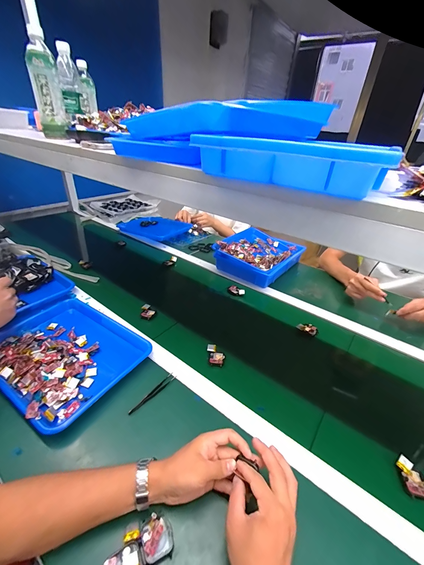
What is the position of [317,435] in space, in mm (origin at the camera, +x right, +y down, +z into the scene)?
(194, 280, 453)

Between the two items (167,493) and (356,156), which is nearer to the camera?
(356,156)

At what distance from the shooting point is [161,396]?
49.9 cm

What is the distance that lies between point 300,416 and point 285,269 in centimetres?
55.2

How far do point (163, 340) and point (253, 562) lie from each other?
0.437 meters

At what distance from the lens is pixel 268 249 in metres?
1.017

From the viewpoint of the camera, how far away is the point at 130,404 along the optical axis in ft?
1.565

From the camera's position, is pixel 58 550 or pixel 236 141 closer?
pixel 236 141

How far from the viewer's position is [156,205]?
4.695 feet

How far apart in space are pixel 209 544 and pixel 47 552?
0.200 meters

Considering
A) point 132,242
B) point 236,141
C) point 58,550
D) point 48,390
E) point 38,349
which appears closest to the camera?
point 236,141

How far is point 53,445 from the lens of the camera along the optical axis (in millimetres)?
416

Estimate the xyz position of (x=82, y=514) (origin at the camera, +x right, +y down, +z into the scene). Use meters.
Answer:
(-0.162, 0.289, 0.309)

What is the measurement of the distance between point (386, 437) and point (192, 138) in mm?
1179

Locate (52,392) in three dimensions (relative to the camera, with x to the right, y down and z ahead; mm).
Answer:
(-308, 212, 477)

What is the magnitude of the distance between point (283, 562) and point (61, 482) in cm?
28.1

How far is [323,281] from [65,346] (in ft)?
2.803

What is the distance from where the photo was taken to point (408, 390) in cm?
92.4

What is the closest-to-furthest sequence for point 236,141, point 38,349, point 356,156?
point 356,156 → point 236,141 → point 38,349

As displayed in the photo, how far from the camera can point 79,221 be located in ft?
4.306

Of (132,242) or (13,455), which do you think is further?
(132,242)

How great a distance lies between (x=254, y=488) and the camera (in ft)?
1.018

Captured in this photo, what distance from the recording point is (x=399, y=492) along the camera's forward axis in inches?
15.44
